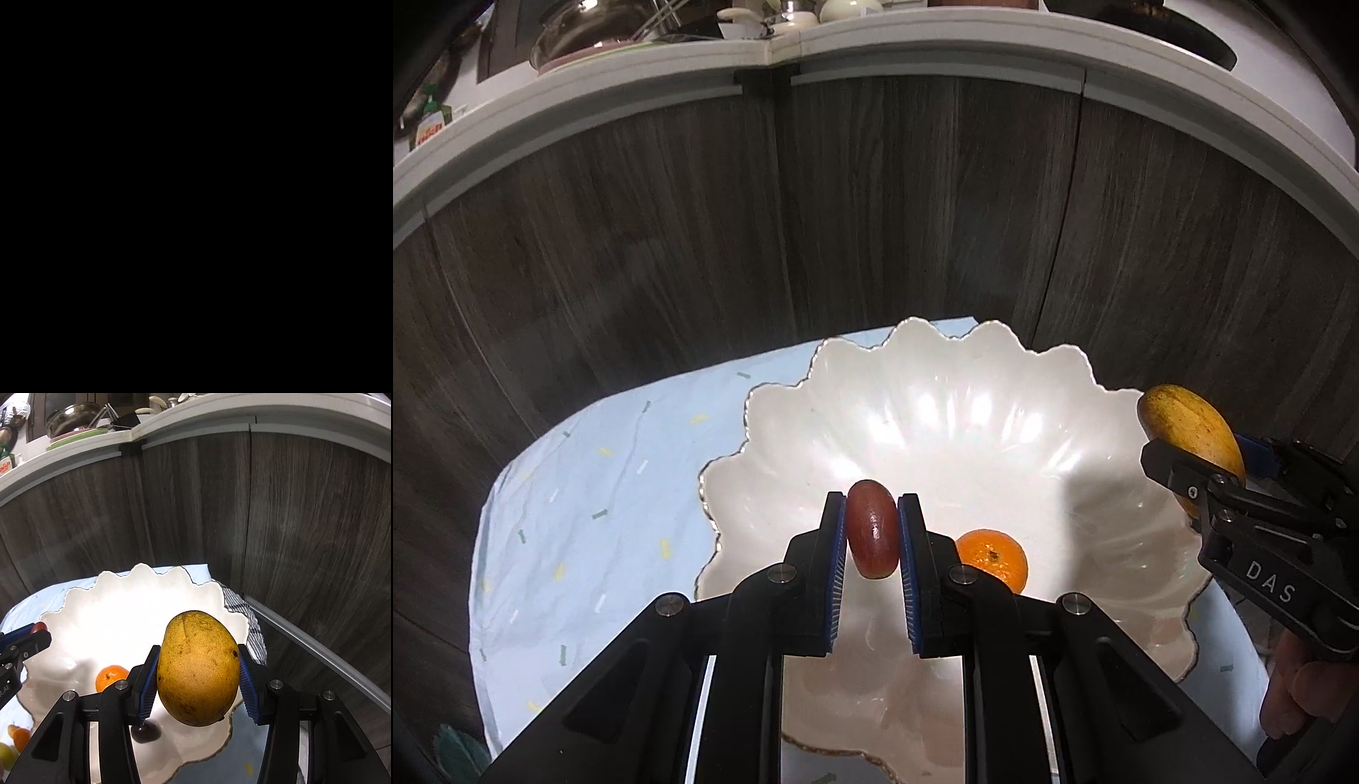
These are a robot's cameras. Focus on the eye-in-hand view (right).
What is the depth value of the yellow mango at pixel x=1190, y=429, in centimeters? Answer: 11.9
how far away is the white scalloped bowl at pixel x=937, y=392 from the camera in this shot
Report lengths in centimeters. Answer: 26.8
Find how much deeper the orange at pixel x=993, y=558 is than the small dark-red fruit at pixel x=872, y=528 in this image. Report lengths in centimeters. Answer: 6.0
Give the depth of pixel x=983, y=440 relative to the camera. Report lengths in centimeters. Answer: 26.3
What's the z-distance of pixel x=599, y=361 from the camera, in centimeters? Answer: 34.9
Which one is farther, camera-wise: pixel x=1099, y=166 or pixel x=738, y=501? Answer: pixel x=1099, y=166
